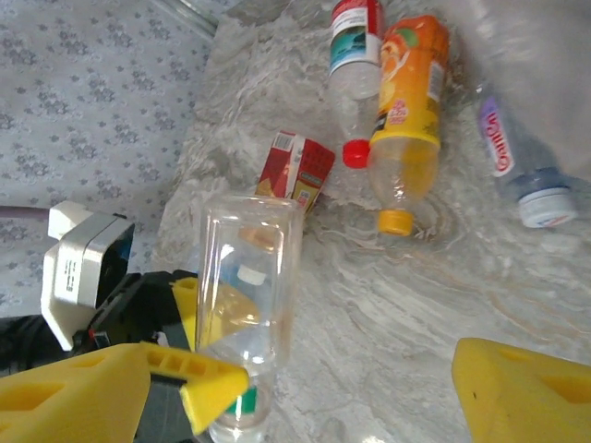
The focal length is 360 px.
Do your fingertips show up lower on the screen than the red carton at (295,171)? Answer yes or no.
yes

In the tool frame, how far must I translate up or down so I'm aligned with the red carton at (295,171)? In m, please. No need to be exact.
down: 0.05 metres

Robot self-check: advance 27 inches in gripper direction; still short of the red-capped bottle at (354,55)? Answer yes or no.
no

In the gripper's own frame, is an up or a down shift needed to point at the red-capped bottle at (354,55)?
up

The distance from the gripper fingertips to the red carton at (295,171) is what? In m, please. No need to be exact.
0.31 metres

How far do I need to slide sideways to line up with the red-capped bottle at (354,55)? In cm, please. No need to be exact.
right: 6 centimetres

